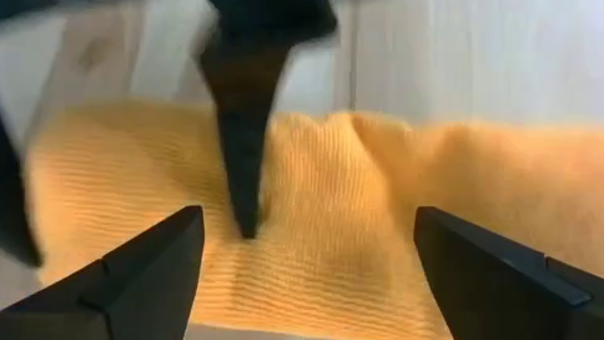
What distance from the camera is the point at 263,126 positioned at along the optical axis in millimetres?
108

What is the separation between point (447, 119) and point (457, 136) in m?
0.032

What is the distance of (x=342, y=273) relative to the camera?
0.129 m

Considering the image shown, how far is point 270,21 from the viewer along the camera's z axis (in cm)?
8.3

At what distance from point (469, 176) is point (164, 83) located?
136 mm

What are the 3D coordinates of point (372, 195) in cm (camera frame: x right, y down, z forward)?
(2.4, 0.9, 13.8)

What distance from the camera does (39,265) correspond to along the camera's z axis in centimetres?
13.6

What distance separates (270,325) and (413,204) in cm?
6.2

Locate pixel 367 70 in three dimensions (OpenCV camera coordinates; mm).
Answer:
(29, -44, 180)

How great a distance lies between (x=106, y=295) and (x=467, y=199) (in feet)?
0.373

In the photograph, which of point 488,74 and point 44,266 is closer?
point 44,266

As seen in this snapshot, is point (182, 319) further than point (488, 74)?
No

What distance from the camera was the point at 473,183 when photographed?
137 mm

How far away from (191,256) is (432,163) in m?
0.089

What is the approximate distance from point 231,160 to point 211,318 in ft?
0.179

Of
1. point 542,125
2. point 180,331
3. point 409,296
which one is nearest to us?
point 180,331

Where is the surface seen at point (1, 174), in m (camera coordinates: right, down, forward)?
(-0.099, 0.001, 0.128)

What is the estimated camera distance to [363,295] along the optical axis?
0.126 metres

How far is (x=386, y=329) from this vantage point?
0.125 metres

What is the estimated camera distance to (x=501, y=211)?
0.134 m

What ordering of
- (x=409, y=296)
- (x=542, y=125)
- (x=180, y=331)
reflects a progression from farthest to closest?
1. (x=542, y=125)
2. (x=409, y=296)
3. (x=180, y=331)

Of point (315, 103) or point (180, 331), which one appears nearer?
point (180, 331)

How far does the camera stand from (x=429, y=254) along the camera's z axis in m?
0.104
